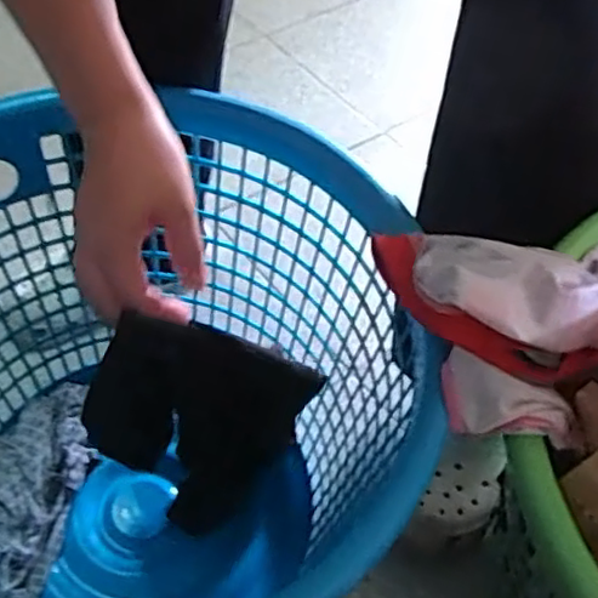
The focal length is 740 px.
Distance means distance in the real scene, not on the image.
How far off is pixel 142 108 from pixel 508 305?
0.237 metres

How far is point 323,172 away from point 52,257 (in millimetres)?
279

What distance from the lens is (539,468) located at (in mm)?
417

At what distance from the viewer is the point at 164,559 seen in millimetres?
686

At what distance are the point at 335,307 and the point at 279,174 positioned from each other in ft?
0.388

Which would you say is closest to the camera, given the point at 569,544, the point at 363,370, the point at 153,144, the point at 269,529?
the point at 569,544

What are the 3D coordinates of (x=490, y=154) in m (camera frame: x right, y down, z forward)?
(0.130, -0.098, 0.531)

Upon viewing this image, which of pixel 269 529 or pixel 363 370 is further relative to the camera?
pixel 269 529

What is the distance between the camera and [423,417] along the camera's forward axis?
437 mm

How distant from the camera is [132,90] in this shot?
436 mm

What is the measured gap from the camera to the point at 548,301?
1.441ft

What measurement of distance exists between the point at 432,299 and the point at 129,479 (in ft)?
1.387

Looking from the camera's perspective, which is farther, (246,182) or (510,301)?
(246,182)

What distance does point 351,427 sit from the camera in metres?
0.611

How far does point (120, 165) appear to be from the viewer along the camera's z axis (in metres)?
0.442

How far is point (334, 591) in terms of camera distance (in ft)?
1.211

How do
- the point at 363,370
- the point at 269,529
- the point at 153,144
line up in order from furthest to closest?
the point at 269,529 > the point at 363,370 > the point at 153,144

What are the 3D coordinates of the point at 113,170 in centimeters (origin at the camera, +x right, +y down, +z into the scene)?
(-11.1, -7.6, 44.2)

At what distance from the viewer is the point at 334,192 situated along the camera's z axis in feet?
1.852

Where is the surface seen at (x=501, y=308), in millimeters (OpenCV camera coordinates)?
(109, 6, 415)

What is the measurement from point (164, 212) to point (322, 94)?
784 mm

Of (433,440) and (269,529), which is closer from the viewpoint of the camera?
(433,440)

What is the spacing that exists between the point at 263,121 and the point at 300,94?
63.3 cm
